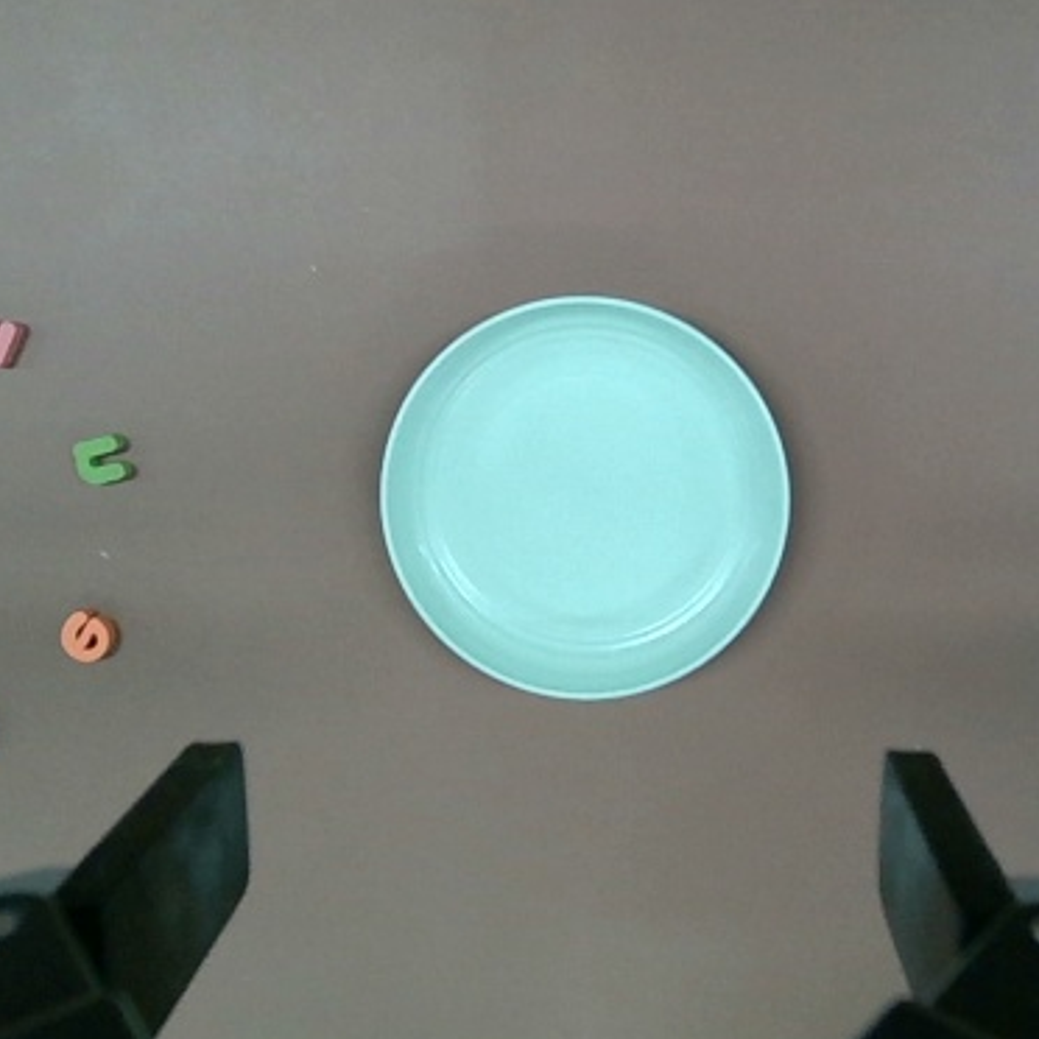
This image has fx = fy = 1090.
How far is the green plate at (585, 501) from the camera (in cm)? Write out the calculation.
Physical size ≈ 20.0 cm
Edge pixels: (381, 498), (791, 498)
Apparent size = 791 - 381 = 410 px
Depth = focal length * physical size / apparent size = 1090 * 20.0 / 410 = 53.2 cm
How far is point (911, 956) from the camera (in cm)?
13.0
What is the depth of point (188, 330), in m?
0.549
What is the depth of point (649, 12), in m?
0.523
